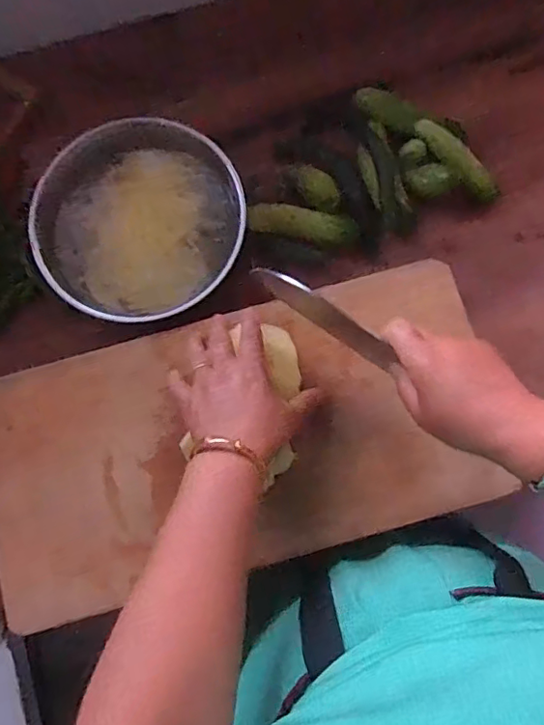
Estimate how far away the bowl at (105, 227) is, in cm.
56.6
